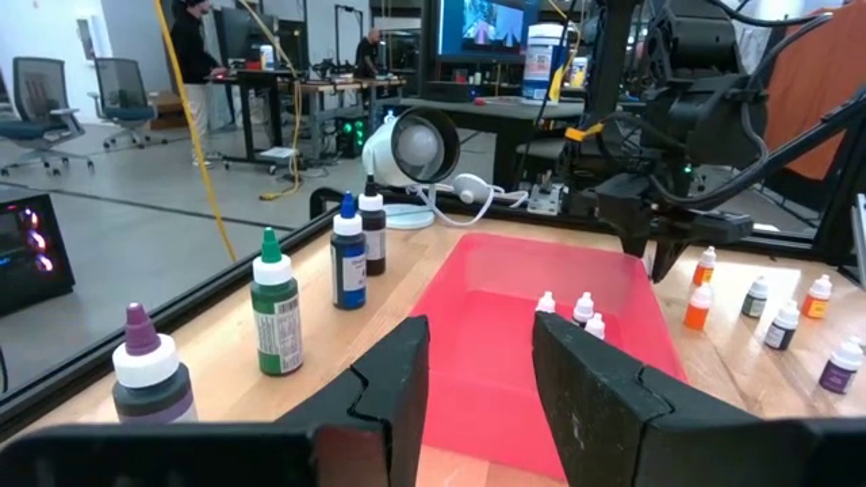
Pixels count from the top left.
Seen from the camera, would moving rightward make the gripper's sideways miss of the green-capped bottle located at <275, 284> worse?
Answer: Yes
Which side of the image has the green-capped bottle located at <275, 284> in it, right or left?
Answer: Left
